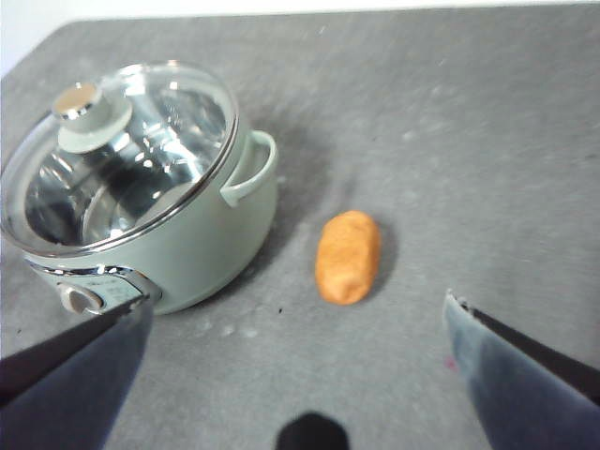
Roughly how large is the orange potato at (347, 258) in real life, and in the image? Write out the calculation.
Actual span ≈ 8.6 cm
Edges: (341, 304), (354, 211)
Apparent span = √((354 − 341)² + (304 − 211)²) = 94 px
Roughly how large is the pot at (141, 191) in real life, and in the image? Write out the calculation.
Actual span ≈ 22.3 cm
Edges: (43, 278), (237, 106)
Apparent span = √((237 − 43)² + (278 − 106)²) = 259 px
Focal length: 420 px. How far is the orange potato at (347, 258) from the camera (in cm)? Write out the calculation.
Depth = focal length × actual span ÷ apparent span = 420 × 8.6 ÷ 94 = 38.4 cm
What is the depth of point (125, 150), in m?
0.469
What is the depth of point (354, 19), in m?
0.670
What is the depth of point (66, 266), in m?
0.343
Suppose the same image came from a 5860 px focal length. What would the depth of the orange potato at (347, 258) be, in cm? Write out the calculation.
Depth = focal length × actual span ÷ apparent span = 5860 × 8.6 ÷ 94 = 536.1 cm
